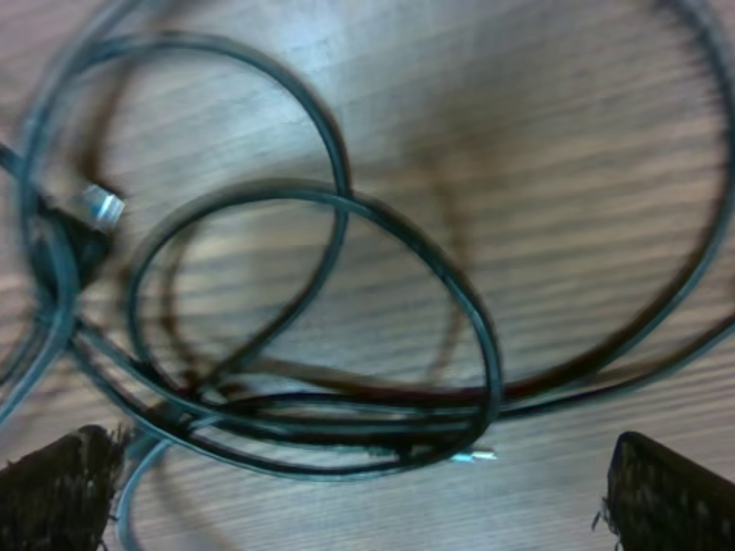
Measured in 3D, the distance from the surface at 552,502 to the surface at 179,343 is fifteen centimetres.
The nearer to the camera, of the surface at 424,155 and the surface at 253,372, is the surface at 424,155.
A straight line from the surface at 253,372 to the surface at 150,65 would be ten centimetres long.
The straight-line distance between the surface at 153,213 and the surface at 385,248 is seven centimetres.
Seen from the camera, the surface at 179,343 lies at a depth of seventeen centimetres.
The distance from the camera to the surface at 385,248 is sixteen centimetres.
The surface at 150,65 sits fourteen centimetres from the camera.
